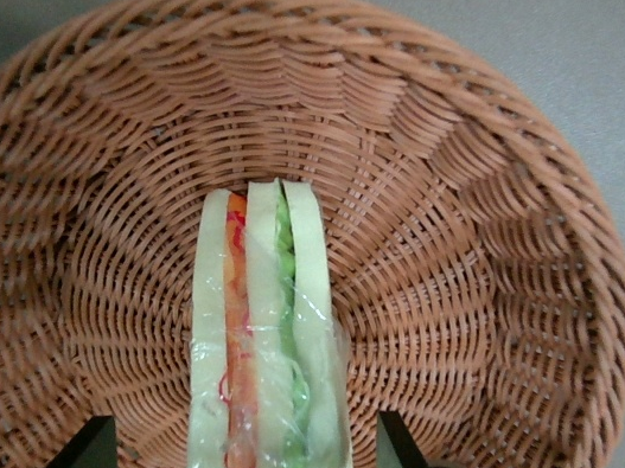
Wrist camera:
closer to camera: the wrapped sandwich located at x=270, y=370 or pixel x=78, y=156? the wrapped sandwich located at x=270, y=370
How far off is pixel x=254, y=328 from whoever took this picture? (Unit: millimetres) 154 mm
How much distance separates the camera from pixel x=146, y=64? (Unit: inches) 6.2 in
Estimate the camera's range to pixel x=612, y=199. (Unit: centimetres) 20.6 cm
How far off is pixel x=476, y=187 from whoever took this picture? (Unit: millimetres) 182 mm
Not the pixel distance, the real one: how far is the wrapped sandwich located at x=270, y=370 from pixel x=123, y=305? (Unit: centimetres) 10.8 cm
